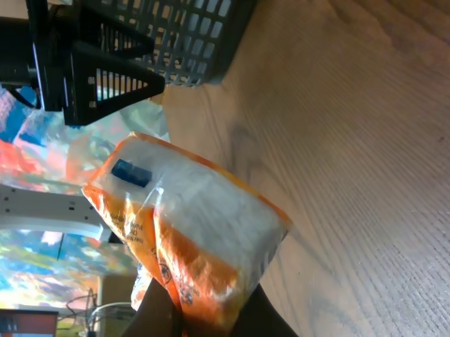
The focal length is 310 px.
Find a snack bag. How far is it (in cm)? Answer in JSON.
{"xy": [202, 229], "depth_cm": 7.2}
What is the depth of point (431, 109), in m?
0.228
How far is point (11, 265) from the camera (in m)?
1.519
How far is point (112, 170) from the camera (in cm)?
8.9
